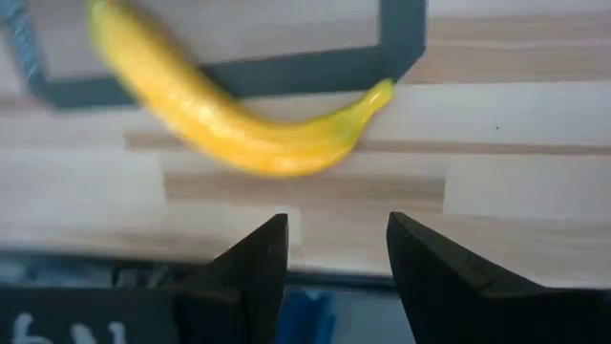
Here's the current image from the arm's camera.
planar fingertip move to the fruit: 3.4 centimetres left, 0.2 centimetres up
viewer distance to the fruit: 19.6 centimetres
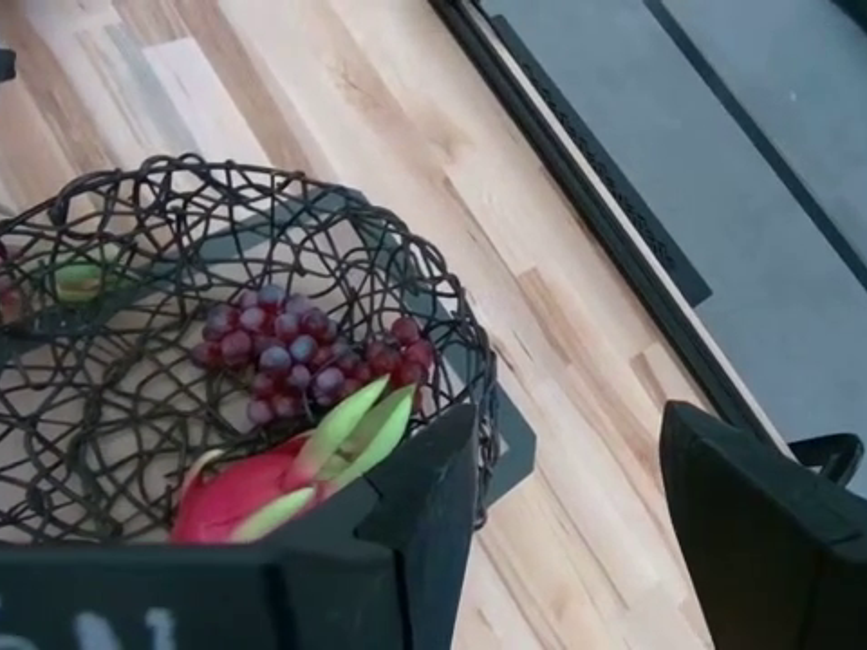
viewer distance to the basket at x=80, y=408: 38.5 centimetres
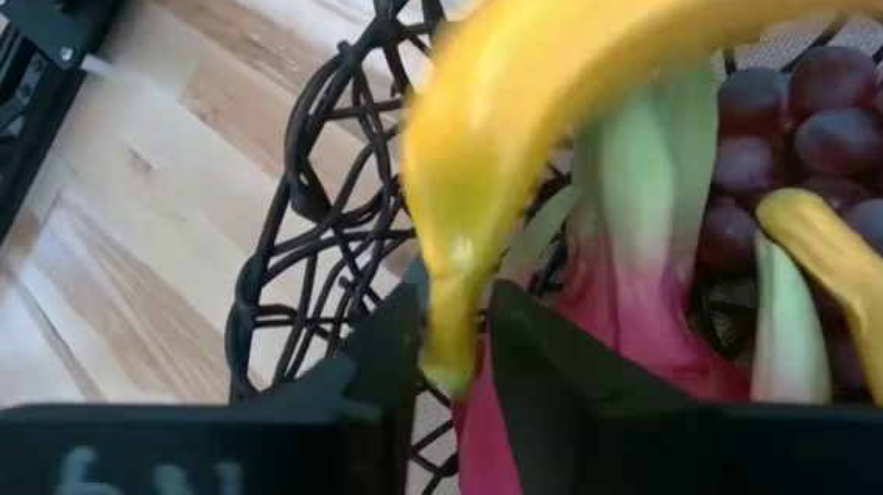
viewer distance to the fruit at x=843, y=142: 12.3 centimetres
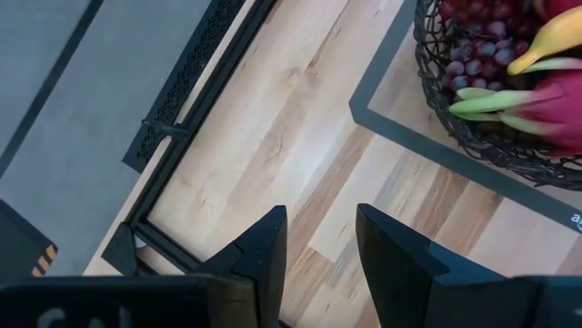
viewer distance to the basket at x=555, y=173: 27.4 centimetres
